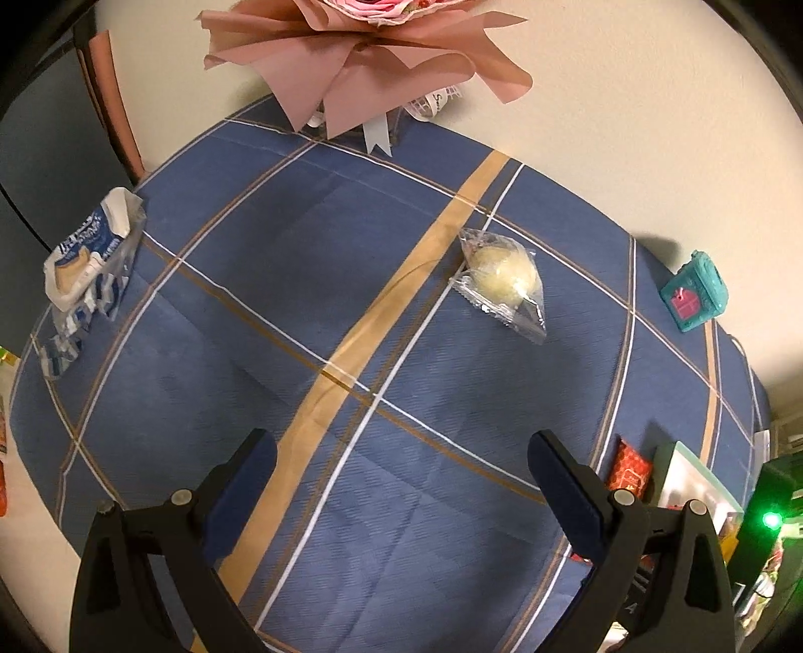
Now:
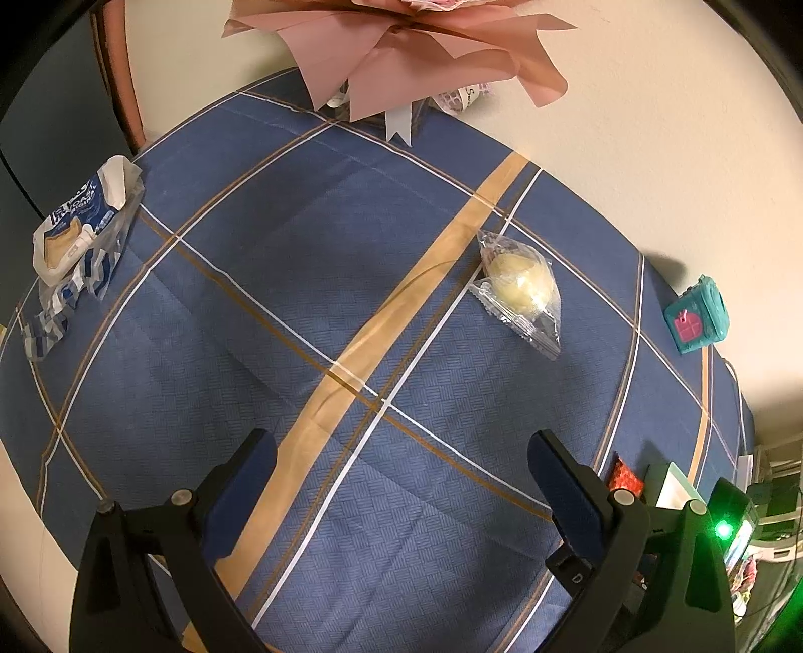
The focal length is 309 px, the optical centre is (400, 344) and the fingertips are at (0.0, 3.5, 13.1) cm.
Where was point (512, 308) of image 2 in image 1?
[493, 298]
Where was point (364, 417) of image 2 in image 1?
[357, 411]
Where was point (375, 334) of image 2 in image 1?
[364, 333]
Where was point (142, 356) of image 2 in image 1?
[151, 368]
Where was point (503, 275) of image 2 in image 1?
[481, 266]
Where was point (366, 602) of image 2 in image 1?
[369, 593]
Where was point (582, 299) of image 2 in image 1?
[571, 285]
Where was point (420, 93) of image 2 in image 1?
[391, 103]
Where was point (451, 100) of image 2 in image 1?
[421, 107]
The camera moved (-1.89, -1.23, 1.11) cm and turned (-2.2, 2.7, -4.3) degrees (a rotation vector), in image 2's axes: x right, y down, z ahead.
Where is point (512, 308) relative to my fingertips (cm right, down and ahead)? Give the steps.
Same point in image 1: (493, 298)
Lens distortion: small
With the camera's turn undone = (493, 298) rotated by (2.2, -2.7, 4.3) degrees = (481, 293)
Parallax in x = 481 − 512 = -31 px
Pixels from centre = 481 − 400 = 81 px
Depth = (focal length × move right − pixels from centre × move ahead) ÷ parallax = (309 × (-1.89) − 81 × 1.11) ÷ (-31) = (-584.01 − 89.91) ÷ (-31) = -673.92 ÷ (-31) = 21.7 cm
Right of the camera ≈ 8.3 cm
Down from the camera ≈ -2.7 cm
From the fingertips = (right, down, depth) − fingertips = (8.3, -2.7, 21.7) − (0.0, 3.5, 13.1) = (8.3, -6.2, 8.6) cm
Would the fingertips close on that exact spot? no
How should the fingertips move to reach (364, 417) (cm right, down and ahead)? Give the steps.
Same point in image 1: (357, 411)
Lens distortion: small
With the camera's turn undone = (357, 411) rotated by (2.2, -2.7, 4.3) degrees = (338, 395)
Parallax in x = 338 − 364 = -26 px
Pixels from centre = 338 − 400 = -62 px
Depth = (focal length × move right − pixels from centre × move ahead) ÷ parallax = (309 × (-1.89) − (-62) × 1.11) ÷ (-26) = (-584.01 − (-68.82)) ÷ (-26) = -515.19 ÷ (-26) = 19.8 cm
Right of the camera ≈ -2.4 cm
Down from the camera ≈ 4.8 cm
From the fingertips = (right, down, depth) − fingertips = (-2.4, 4.8, 19.8) − (0.0, 3.5, 13.1) = (-2.4, 1.3, 6.7) cm
Would the fingertips close on that exact spot? no
